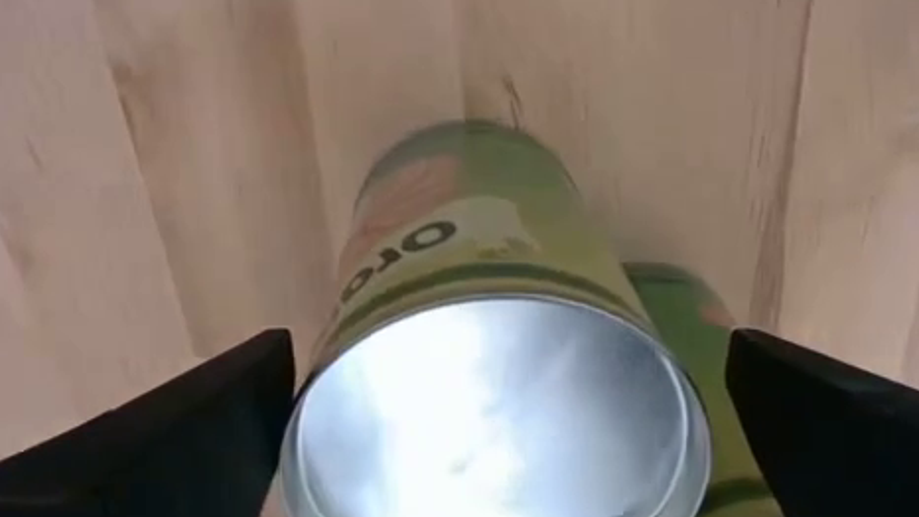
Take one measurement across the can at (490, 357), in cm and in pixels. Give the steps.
Actual size ≈ 5.3 cm
Edge pixels: (316, 357), (669, 357)
Size in pixels = 669 - 316 = 353 px
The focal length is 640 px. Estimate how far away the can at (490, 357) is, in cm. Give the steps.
Distance = focal length · actual size / size in pixels = 640 · 5.3 / 353 = 9.6 cm
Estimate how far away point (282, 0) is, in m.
0.159
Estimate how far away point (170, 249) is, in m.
0.184
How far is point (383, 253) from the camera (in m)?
0.114
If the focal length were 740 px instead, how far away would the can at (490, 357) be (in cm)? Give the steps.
Distance = focal length · actual size / size in pixels = 740 · 5.3 / 353 = 11.1 cm
